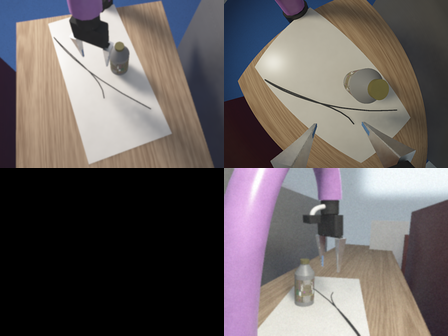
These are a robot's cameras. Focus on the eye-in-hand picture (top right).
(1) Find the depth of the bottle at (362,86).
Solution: About 14.7 centimeters from the camera.
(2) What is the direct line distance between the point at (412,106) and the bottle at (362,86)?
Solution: They're about 32.3 centimeters apart.
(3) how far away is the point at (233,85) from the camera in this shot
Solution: Estimated at 97.6 centimeters.
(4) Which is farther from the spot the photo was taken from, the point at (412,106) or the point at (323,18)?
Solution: The point at (412,106) is deeper.
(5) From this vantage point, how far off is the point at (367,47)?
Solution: Roughly 27.1 centimeters from the viewpoint.
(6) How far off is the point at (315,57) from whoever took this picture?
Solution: 26.5 centimeters from the camera.
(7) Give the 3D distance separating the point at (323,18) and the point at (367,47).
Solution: About 16.9 centimeters.
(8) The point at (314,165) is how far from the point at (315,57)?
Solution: About 43.4 centimeters.
